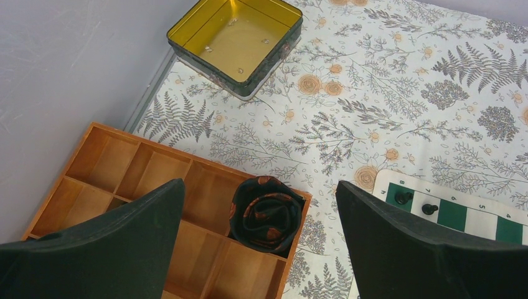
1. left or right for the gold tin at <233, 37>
left
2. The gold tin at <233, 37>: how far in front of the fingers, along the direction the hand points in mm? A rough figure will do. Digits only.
400
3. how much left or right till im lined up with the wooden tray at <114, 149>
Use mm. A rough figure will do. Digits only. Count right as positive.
-240
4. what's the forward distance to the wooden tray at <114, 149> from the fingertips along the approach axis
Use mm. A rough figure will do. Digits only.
196
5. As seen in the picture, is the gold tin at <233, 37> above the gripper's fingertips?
yes
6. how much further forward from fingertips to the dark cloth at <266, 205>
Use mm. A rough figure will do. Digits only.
86
